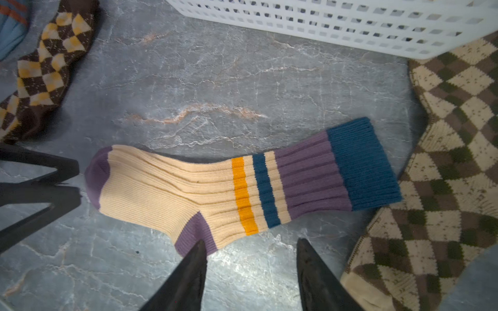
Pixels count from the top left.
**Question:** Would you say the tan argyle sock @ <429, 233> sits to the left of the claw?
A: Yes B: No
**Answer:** B

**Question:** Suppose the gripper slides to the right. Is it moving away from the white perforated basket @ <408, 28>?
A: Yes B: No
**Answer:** B

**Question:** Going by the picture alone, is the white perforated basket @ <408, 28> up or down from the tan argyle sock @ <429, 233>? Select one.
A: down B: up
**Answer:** B

